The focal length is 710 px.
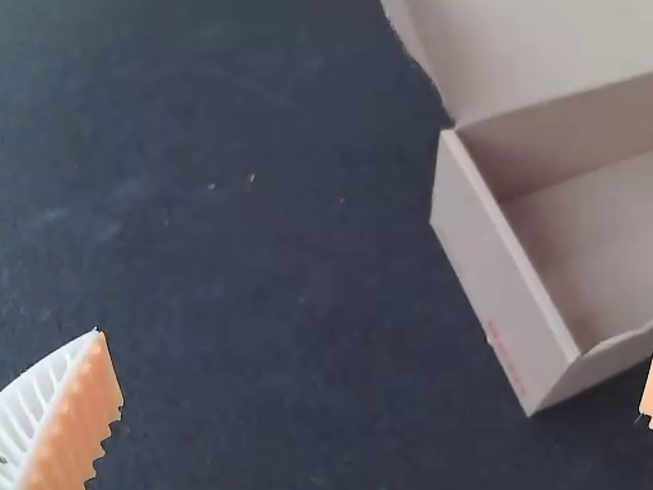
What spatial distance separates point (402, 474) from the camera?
1.088 ft

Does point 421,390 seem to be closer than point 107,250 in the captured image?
Yes

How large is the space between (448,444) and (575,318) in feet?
0.327

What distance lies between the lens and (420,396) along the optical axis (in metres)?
0.351

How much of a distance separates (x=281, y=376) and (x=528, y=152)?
0.175 metres

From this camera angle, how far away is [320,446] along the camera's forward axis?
341mm

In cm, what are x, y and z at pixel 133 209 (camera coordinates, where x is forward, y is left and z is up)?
(41.5, 11.9, 2.1)

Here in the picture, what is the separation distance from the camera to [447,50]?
1.068 ft

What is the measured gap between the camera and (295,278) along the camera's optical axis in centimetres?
38.7

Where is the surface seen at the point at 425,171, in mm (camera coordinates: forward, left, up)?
(418, -59, 44)

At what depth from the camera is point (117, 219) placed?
41.2 cm

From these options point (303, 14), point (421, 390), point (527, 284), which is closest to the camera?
point (527, 284)

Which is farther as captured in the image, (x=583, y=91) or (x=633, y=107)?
(x=633, y=107)

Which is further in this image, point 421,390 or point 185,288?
point 185,288

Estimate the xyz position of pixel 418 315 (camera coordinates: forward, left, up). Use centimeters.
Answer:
(37.3, -4.9, -3.7)

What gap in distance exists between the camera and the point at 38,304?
0.387 m

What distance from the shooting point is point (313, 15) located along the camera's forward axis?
1.607 ft

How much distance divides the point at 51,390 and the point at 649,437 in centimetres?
32.0

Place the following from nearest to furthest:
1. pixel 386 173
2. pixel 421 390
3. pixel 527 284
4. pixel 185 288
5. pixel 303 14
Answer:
1. pixel 527 284
2. pixel 421 390
3. pixel 185 288
4. pixel 386 173
5. pixel 303 14

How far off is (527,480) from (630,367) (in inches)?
3.43

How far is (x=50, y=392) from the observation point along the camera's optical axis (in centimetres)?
11.0

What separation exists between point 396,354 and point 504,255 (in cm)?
9.3

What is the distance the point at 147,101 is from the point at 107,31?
0.093 metres
